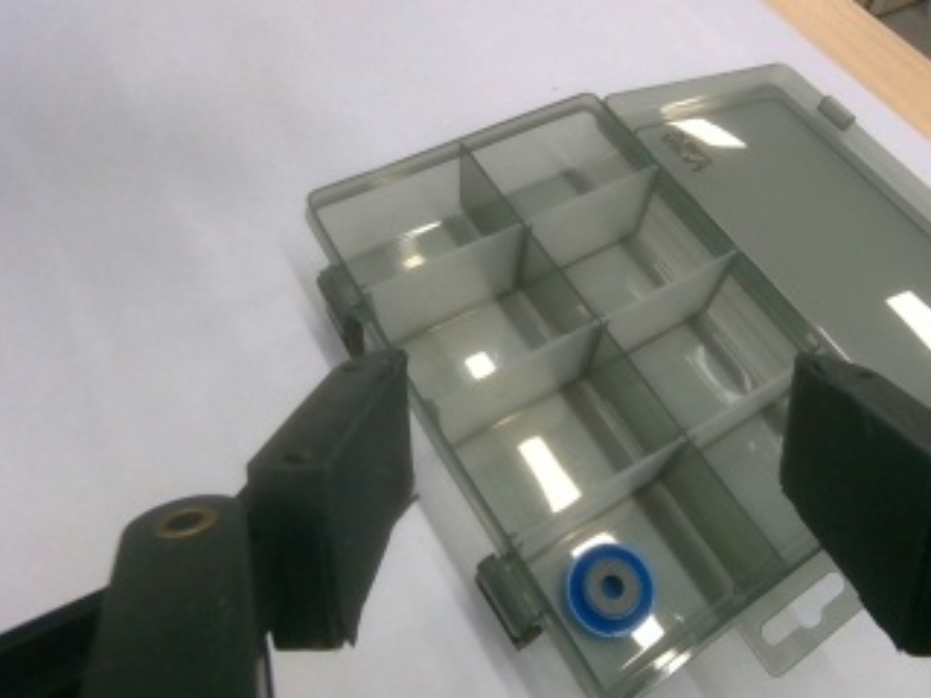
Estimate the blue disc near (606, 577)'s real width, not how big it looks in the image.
2.7 centimetres

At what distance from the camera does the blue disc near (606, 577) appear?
20.8 centimetres

